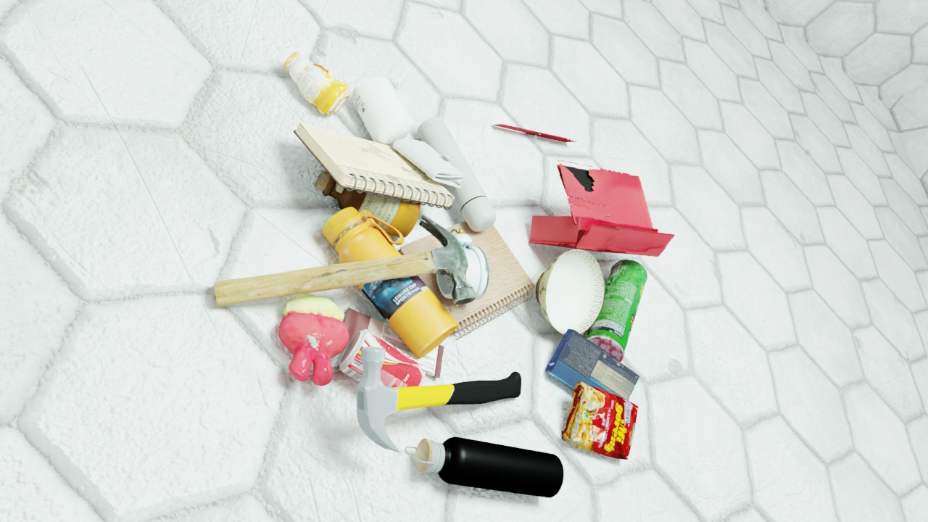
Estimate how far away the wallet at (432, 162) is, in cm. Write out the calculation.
Edges: (400, 138), (459, 187)
Actual size parallel to the image plane ≈ 12.6 cm
Size in pixels = √((459 - 400)² + (187 - 138)²) = 77 px
Focal length ≈ 670 px
Distance = focal length × actual size / size in pixels = 670 × 12.6 / 77 = 109.6 cm
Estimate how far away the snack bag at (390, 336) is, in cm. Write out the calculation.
Edges: (345, 322), (441, 363)
Actual size parallel to the image plane ≈ 14.9 cm
Size in pixels = √((441 - 345)² + (363 - 322)²) = 104 px
Distance = focal length × actual size / size in pixels = 670 × 14.9 / 104 = 96.0 cm
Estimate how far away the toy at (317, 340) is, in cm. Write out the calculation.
Edges: (315, 295), (315, 384)
Actual size parallel to the image plane ≈ 11.5 cm
Size in pixels = 384 - 295 = 89 px
Distance = focal length × actual size / size in pixels = 670 × 11.5 / 89 = 86.6 cm
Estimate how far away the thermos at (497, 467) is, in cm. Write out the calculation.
Edges: (412, 453), (563, 479)
Actual size parallel to the image plane ≈ 20.7 cm
Size in pixels = √((563 - 412)² + (479 - 453)²) = 153 px
Distance = focal length × actual size / size in pixels = 670 × 20.7 / 153 = 90.6 cm
